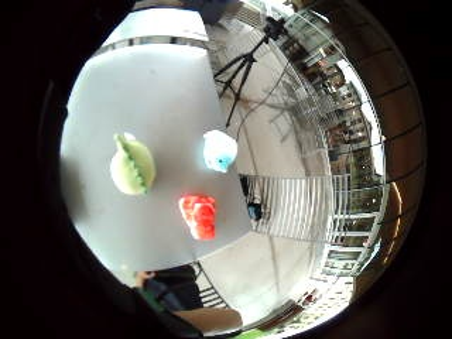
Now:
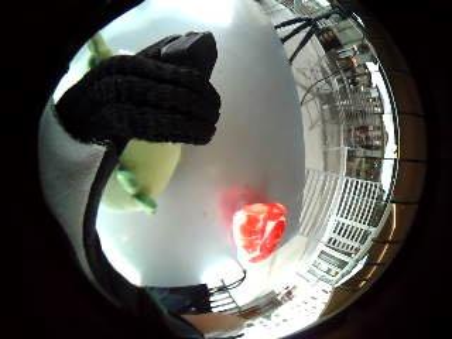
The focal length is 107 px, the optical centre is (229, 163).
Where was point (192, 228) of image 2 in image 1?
[167, 213]
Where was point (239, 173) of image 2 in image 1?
[187, 185]
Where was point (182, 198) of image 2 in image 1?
[162, 198]
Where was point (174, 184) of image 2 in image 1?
[158, 192]
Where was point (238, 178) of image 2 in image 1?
[186, 188]
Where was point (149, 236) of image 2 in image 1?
[146, 219]
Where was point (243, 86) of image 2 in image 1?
[185, 143]
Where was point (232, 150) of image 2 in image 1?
[182, 175]
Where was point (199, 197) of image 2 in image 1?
[169, 197]
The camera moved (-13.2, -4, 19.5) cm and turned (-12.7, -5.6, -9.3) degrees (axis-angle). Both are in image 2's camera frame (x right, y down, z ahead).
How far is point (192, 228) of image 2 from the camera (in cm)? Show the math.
Same point in image 1: (167, 213)
Lens distortion: too large to triangulate
Depth: about 14.6 cm
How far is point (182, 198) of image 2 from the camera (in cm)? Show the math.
Same point in image 1: (162, 198)
Lens distortion: too large to triangulate
Depth: about 13.8 cm
